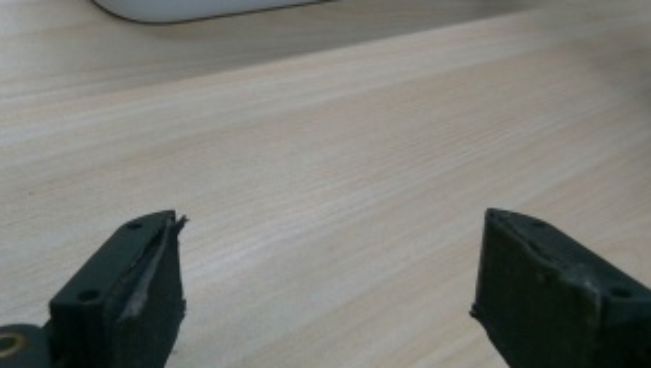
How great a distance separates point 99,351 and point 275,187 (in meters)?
0.119

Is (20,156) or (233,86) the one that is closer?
(20,156)

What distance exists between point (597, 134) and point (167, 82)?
253 mm

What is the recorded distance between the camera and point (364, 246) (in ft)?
0.591

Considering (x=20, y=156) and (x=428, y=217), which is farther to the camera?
(x=428, y=217)

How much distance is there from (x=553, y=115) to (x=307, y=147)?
172mm

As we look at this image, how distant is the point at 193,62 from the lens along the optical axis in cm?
19.9

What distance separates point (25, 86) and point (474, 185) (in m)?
0.189

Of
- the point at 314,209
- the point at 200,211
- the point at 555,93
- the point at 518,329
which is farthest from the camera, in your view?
the point at 555,93

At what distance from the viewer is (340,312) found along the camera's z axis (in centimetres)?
16.1

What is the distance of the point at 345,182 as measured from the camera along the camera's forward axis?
0.195 m

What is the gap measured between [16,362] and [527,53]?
1.099 ft

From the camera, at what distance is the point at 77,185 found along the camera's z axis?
0.486 ft

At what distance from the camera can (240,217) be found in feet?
0.544

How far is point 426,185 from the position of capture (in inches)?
8.39

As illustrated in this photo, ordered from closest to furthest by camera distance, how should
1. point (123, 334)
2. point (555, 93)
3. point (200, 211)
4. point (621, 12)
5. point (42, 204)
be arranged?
point (123, 334)
point (42, 204)
point (200, 211)
point (555, 93)
point (621, 12)

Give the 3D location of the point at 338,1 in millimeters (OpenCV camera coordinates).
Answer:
(7, -101, 268)

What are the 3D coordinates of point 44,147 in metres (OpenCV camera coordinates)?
(-0.092, -0.012, 0.151)

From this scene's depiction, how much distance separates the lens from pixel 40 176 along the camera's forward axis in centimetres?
14.5

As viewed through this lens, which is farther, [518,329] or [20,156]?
[20,156]

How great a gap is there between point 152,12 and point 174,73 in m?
0.026

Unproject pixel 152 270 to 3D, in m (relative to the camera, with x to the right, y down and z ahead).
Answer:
(-0.030, 0.015, 0.079)

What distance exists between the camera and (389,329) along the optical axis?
0.164 m
